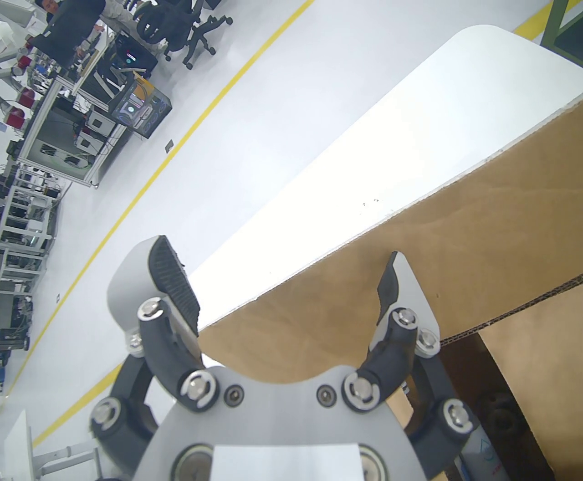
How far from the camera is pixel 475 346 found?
0.260 metres

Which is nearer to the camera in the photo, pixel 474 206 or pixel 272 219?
pixel 474 206

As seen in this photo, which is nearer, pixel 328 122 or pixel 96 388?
pixel 328 122

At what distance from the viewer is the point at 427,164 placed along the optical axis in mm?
341

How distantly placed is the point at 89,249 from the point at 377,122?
3.312 m

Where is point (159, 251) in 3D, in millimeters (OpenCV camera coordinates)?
(-55, 4, 96)

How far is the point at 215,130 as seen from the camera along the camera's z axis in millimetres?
1760

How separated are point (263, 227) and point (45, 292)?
4.660 m

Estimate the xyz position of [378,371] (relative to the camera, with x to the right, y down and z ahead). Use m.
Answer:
(0.029, 0.040, 0.065)

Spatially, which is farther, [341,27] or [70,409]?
[70,409]

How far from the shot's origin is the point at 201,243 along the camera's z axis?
5.015ft

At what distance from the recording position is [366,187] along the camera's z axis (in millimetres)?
385

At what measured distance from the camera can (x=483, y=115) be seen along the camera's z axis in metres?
0.312

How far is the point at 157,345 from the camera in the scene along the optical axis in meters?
0.070

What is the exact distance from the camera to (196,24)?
2.294 m

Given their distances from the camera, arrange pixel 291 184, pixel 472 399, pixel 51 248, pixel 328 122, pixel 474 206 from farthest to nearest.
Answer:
pixel 51 248, pixel 328 122, pixel 291 184, pixel 472 399, pixel 474 206

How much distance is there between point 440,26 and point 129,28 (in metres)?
3.376

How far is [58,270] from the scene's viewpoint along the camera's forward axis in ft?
9.871

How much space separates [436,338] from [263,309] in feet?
0.368

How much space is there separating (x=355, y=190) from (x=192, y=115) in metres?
2.187

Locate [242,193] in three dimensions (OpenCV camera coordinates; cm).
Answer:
(-27.4, -32.6, 144.0)

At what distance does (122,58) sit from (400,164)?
13.405 ft

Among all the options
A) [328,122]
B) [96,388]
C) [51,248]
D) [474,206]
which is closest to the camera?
[474,206]
